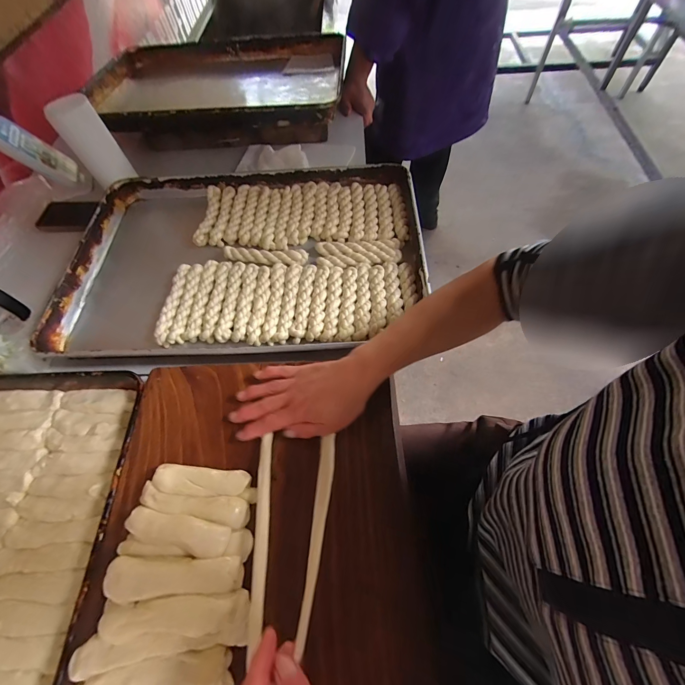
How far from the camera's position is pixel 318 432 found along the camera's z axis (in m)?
0.371

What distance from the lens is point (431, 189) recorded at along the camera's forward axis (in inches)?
56.10

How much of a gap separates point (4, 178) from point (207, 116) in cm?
48.4

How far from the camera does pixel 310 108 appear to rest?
648 millimetres

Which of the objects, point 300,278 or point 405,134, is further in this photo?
point 405,134

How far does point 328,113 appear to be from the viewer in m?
0.661

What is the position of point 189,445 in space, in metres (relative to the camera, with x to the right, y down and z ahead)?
(-0.186, 0.126, 0.394)

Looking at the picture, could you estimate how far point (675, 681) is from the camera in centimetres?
14.8

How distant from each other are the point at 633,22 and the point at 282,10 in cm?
196.9

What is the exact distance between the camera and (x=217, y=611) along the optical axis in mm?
293

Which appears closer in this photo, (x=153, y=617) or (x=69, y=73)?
(x=153, y=617)

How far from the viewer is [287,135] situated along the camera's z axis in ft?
2.370

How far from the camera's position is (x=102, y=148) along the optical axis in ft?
2.056

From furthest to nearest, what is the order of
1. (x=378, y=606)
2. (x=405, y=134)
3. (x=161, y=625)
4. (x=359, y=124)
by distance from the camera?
(x=405, y=134) → (x=359, y=124) → (x=378, y=606) → (x=161, y=625)

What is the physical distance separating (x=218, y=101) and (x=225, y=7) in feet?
1.688

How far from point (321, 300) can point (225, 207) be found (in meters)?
0.311

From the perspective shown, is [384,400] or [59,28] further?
[59,28]

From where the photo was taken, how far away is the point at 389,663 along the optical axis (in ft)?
0.990

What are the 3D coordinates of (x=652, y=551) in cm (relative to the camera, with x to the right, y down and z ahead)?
(16.0, 10.8, 16.7)

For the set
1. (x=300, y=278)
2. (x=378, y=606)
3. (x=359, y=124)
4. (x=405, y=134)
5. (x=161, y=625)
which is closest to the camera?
(x=161, y=625)

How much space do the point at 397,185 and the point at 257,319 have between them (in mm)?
390

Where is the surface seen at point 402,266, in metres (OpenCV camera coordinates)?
(0.102, -0.127, 0.545)

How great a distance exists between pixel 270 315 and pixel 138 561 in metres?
0.334
